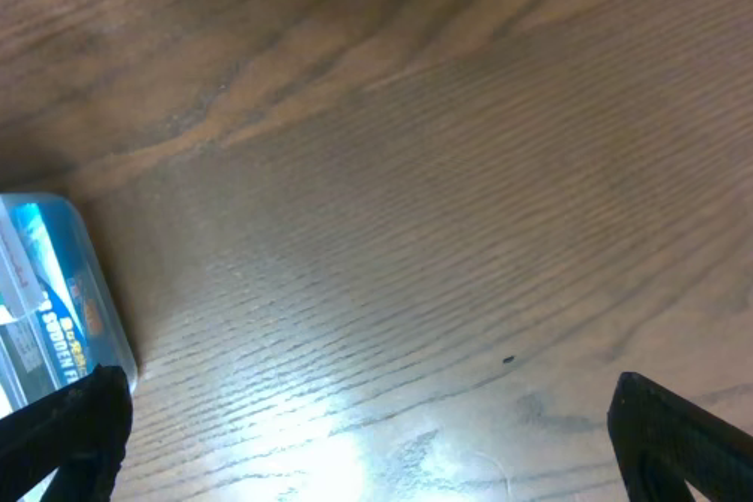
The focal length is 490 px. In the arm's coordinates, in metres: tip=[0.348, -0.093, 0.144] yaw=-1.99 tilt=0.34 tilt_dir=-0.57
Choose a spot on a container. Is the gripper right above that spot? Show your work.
Container: pixel (6, 315)
Where the gripper would land: (354, 269)
Error right in the picture ≈ -0.142 m
Error up in the picture ≈ -0.010 m
Picture right, in the arm's axes = (cos(yaw), sin(yaw)) = (cos(-1.99), sin(-1.99)) = (-0.407, -0.913)
Picture up, in the arm's axes = (-sin(yaw), cos(yaw)) = (0.913, -0.407)
Move = error right × picture right + error up × picture up = -0.142 × (-0.407, -0.913) + (-0.010) × (0.913, -0.407) = (0.049, 0.134) m
Goal = tip + move = (0.348, -0.093) + (0.049, 0.134) = (0.397, 0.041) m
Length of the move = √(0.049² + 0.134²) = 0.143 m
Lined up (within 0.02 m)? 0.143 ≥ 0.02, so no
